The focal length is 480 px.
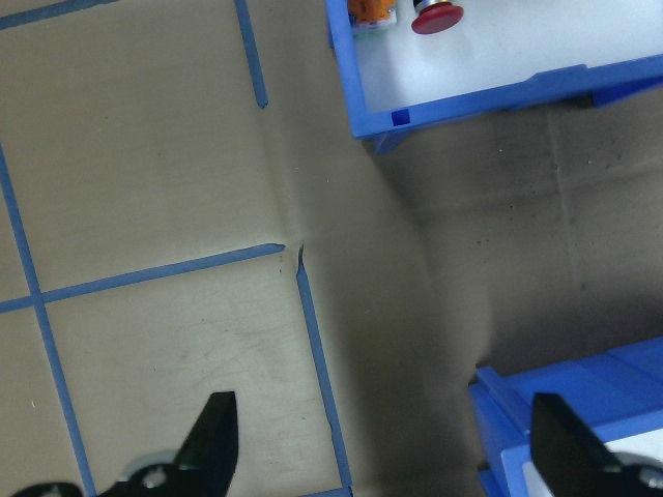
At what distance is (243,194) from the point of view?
42.3 centimetres

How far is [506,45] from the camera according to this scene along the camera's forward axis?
0.400 metres

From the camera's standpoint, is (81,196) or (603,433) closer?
(603,433)

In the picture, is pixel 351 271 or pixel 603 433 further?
pixel 351 271

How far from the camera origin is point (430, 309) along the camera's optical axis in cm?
42.8

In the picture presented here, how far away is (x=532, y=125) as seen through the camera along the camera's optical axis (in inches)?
16.24

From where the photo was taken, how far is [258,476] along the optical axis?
445mm

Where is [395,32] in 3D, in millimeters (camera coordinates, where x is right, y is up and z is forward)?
(50, 182, 403)

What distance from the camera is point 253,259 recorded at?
42.8 cm

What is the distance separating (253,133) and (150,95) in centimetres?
9.5

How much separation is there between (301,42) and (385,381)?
1.008 ft

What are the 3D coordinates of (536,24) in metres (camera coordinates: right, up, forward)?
(0.167, 0.187, 0.398)

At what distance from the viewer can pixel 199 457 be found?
0.357ft

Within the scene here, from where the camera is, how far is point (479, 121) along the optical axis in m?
0.413

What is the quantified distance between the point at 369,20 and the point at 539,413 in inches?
12.81

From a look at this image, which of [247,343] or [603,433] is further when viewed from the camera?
[247,343]

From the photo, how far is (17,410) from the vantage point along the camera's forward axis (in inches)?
17.51

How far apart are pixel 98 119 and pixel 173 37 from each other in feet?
0.317

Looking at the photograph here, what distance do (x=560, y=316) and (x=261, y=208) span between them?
0.283 metres

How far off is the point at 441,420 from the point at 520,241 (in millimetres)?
177

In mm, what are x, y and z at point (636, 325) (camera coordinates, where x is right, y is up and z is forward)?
(268, -68, 426)
